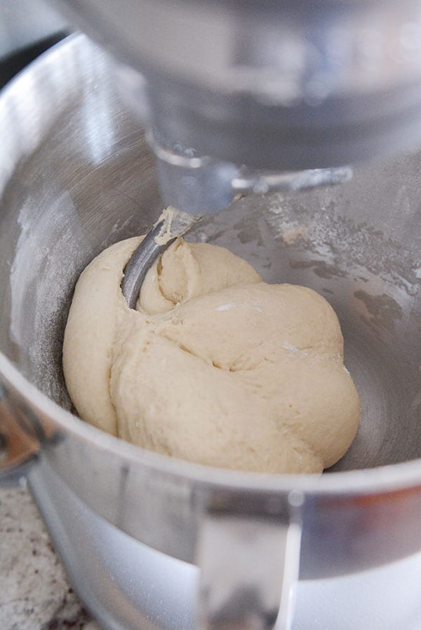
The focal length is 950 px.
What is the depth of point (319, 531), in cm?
35.6
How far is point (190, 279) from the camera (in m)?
0.534
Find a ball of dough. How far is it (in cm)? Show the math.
Location: (210, 362)
Opposite edges: (69, 312), (358, 417)
Size in the image = √((358 - 69)² + (417 - 312)²) = 307 px
Real size ≈ 16.0 cm
Distance from the camera = focal length × real size / size in the image = 950 × 16.0 / 307 = 49.5 cm
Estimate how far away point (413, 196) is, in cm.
53.4
